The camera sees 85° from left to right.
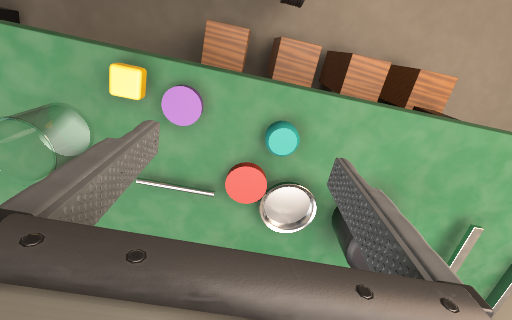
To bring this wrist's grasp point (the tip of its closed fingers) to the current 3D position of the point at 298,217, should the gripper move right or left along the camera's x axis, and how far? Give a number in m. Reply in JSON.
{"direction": "right", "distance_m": 0.084}

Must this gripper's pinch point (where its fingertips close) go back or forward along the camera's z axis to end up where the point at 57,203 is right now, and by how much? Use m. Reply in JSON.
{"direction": "back", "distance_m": 0.112}

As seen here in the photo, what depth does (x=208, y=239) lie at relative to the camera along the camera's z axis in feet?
1.755

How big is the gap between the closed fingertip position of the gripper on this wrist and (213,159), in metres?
0.271

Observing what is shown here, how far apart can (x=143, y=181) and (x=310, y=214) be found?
291 mm

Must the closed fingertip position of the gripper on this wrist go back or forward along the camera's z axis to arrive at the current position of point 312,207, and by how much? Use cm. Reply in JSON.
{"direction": "forward", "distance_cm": 28.2}

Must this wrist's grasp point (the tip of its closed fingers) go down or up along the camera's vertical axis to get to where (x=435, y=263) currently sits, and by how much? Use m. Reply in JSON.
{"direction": "down", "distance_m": 0.044}

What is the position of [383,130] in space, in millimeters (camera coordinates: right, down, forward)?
(206, -48, 454)

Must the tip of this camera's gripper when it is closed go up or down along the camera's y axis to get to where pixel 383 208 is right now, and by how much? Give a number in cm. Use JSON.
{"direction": "down", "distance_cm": 2.9}

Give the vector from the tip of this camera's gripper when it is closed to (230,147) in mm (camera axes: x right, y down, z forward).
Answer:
(-36, -17, 255)

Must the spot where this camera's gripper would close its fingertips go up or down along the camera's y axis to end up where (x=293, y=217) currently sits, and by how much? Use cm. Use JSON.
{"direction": "down", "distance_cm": 10.9}

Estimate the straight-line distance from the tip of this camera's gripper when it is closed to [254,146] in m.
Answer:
0.256

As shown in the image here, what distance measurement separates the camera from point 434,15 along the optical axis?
40.80 inches

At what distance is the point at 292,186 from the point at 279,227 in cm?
8.6

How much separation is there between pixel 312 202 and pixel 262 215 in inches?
3.53

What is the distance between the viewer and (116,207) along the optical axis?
0.506 meters

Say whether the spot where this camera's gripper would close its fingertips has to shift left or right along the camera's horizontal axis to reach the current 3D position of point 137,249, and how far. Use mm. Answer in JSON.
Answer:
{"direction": "left", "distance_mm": 23}

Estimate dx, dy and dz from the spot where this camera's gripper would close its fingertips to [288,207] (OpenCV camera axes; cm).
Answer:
(6.5, 8.9, 29.7)

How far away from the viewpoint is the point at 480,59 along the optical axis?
3.599 feet

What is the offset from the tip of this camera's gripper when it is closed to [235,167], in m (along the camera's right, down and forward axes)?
(-0.027, 0.016, 0.256)
